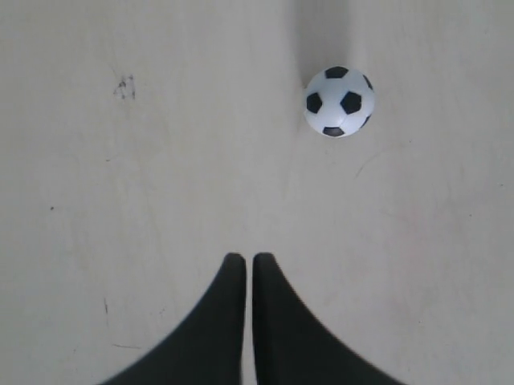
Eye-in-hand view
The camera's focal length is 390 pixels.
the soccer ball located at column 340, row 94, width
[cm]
about 3.3 centimeters

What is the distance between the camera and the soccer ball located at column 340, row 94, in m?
about 0.185 meters

